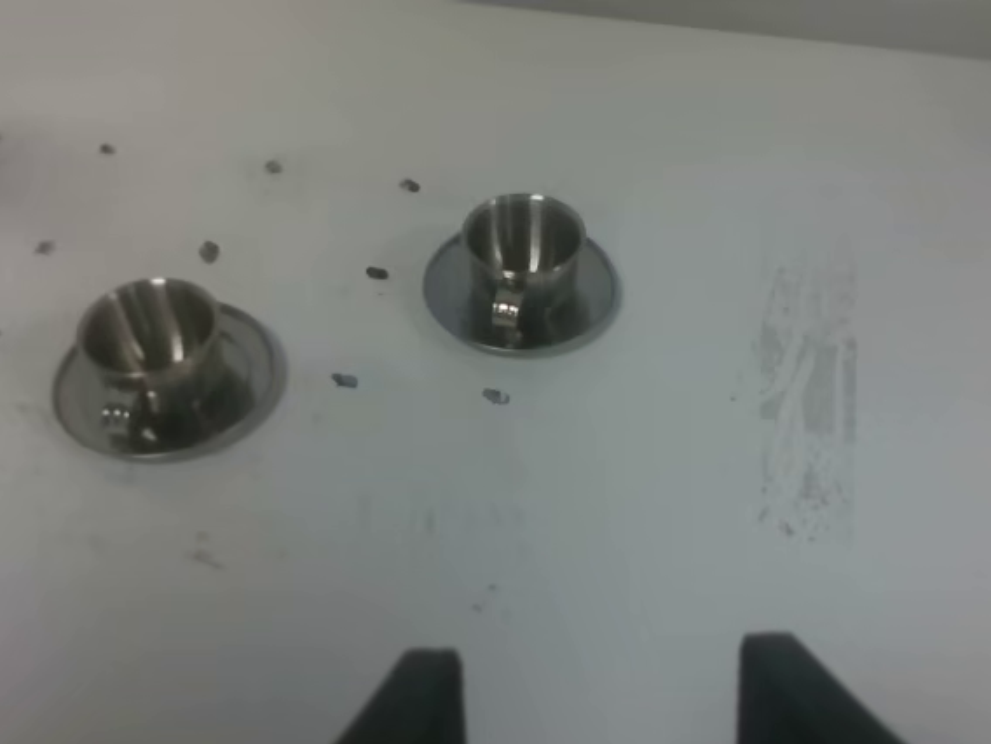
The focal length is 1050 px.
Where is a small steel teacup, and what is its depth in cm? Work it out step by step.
Pixel: (522, 240)
Edges: (502, 195), (553, 307)
Size in the image = √((553 - 502)² + (307 - 195)²) = 123 px
Real size ≈ 6.1 cm
Distance = focal length · real size / size in the image = 1050 · 6.1 / 123 = 52.1 cm
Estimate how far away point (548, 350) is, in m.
0.492
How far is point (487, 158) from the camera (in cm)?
59.4
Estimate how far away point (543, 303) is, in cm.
48.8
